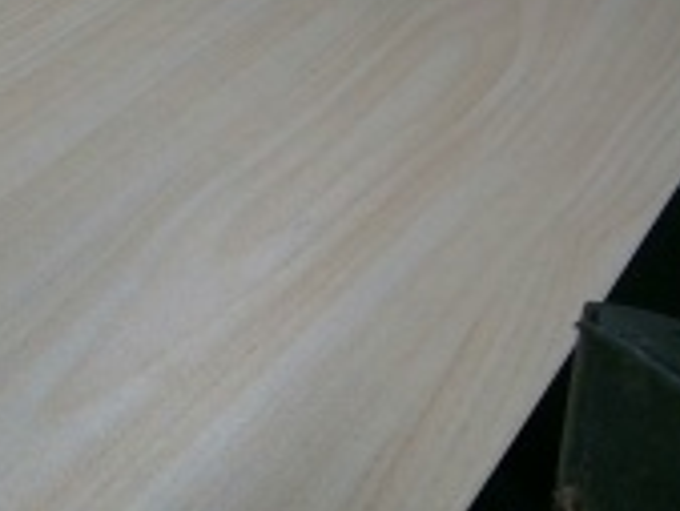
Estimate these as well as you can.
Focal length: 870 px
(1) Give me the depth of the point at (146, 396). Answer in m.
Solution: 0.155
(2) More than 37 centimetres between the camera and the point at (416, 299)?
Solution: No
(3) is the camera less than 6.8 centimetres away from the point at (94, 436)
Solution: No
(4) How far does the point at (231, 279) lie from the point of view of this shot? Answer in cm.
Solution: 17.7
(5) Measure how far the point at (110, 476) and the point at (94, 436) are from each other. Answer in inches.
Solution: 0.3
